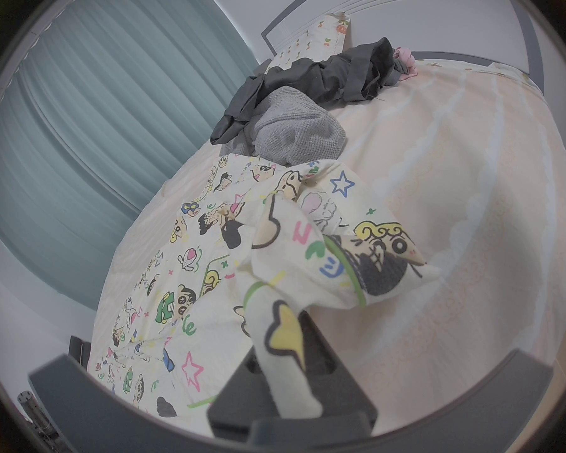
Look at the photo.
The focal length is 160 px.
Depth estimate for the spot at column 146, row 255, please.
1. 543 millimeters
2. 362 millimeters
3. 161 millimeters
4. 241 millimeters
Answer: 2.
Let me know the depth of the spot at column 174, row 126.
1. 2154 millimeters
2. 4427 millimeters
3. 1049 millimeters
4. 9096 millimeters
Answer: 3.
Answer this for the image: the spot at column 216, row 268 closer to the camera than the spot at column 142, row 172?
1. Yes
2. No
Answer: 1.
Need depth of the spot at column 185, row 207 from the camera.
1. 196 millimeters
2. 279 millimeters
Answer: 2.
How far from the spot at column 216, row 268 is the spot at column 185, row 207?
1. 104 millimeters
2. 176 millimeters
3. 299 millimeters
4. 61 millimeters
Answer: 2.
